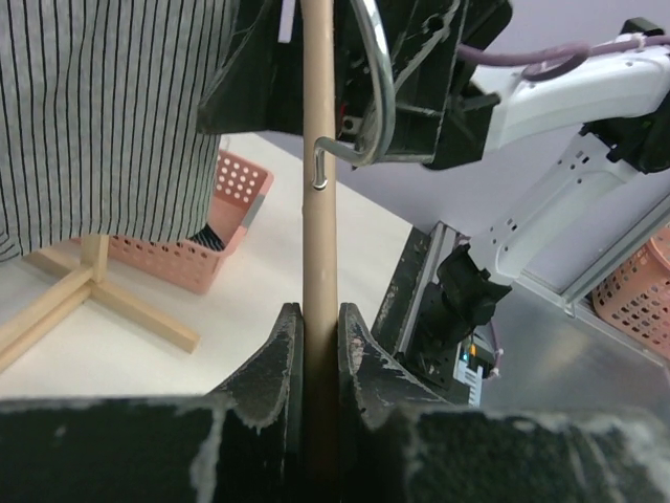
The surface at (186, 224) is further than the surface at (35, 182) by how much in mm? Return JSON.
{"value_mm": 64}
please estimate depth for the surface at (141, 272)
Give it in mm. Return JSON.
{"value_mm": 546}
Work out how far the surface at (456, 197) is from the camera's viewpoint. Give it in mm. Return JSON.
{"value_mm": 887}
How far is the surface at (628, 276) from where the picture was taken in mm? Return JSON.
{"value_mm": 839}
How far does the surface at (396, 401) lie from the point of view of this shot in mm? Return JSON.
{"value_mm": 73}
How far is the surface at (35, 182) away from the surface at (396, 401) in mm? Return JSON.
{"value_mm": 274}
